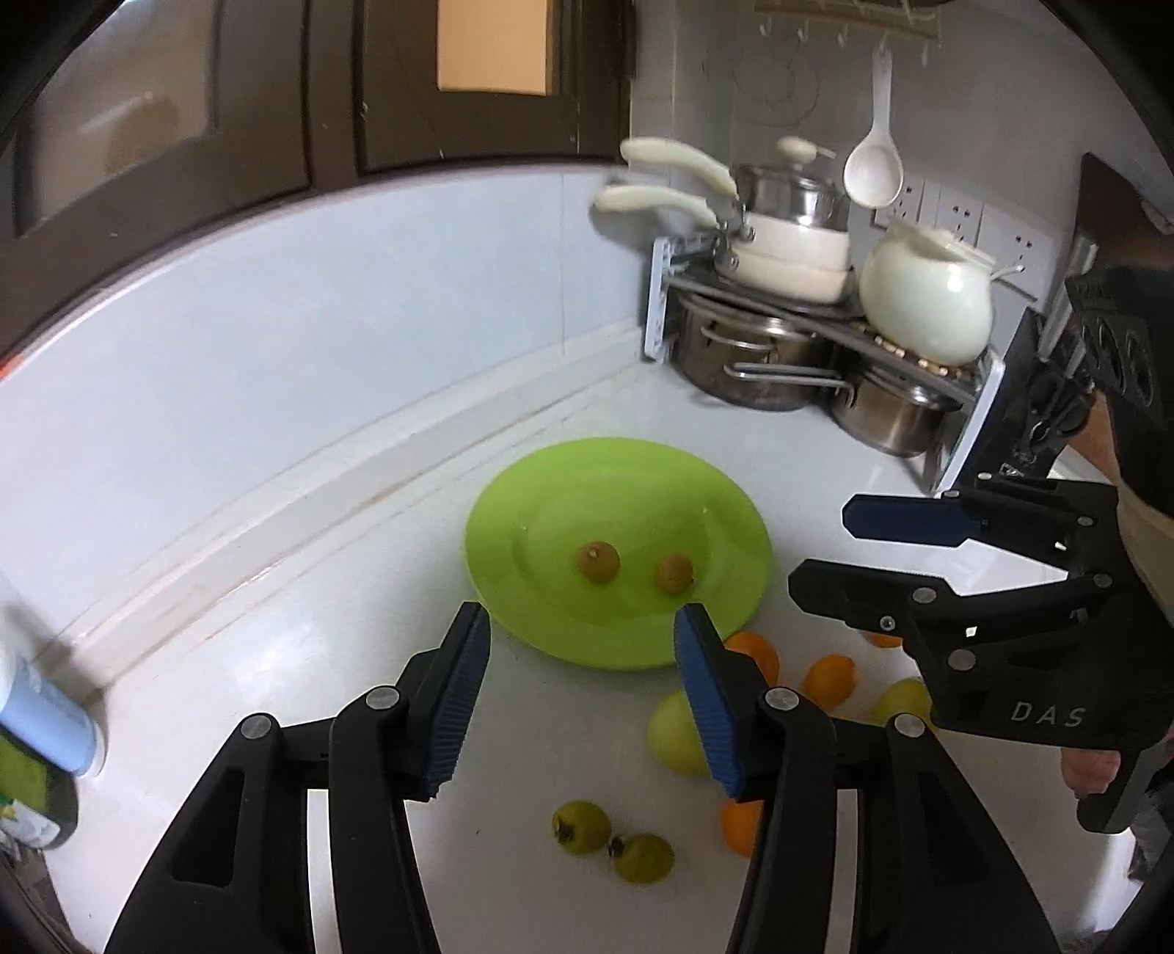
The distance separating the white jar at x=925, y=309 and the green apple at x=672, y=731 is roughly 0.404 m.
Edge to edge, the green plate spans 0.219 m.
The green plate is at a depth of 0.380 m.
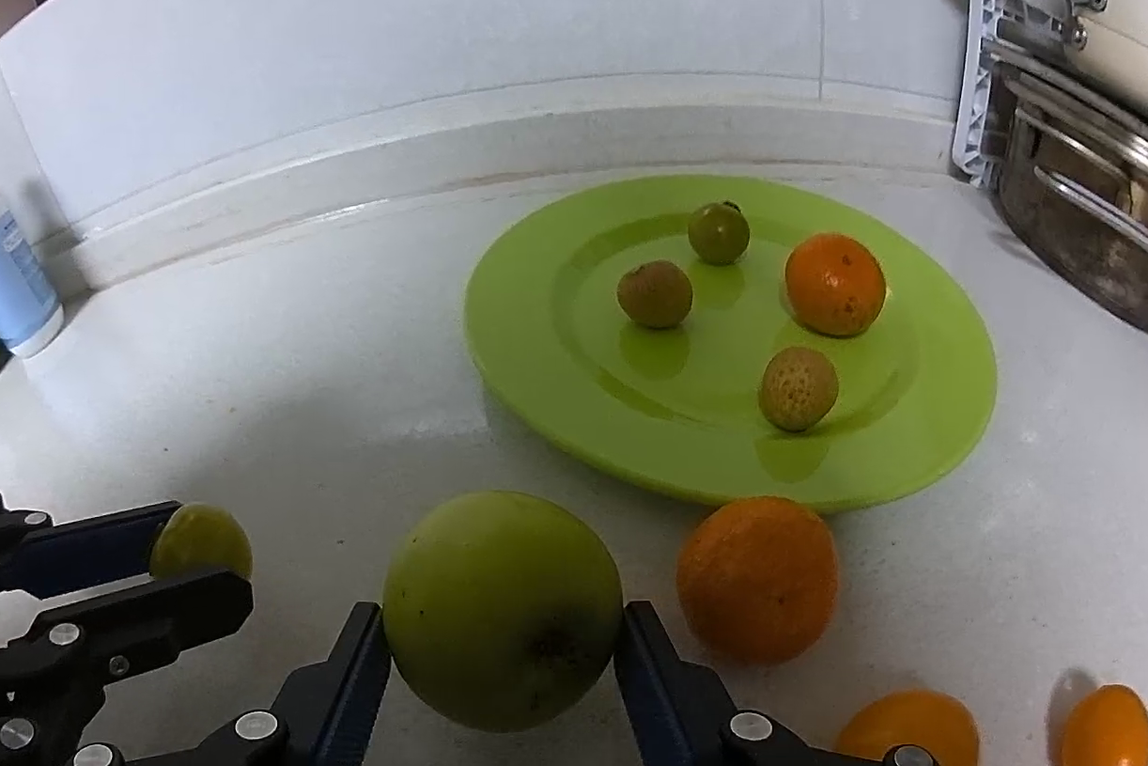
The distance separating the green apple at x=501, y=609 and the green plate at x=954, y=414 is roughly 0.169 m.
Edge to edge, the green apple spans 0.046 m.
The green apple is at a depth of 0.097 m.
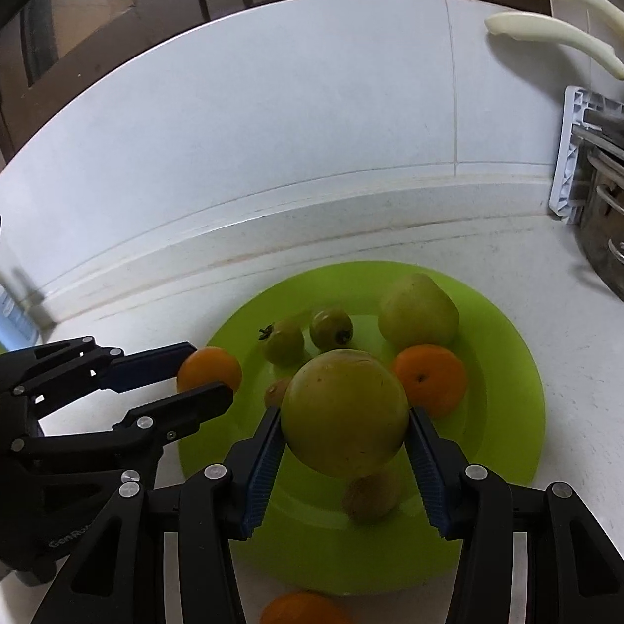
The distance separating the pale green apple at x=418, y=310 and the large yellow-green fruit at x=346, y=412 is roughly 0.091 m.
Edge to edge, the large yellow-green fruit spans 0.044 m.
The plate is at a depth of 0.139 m.
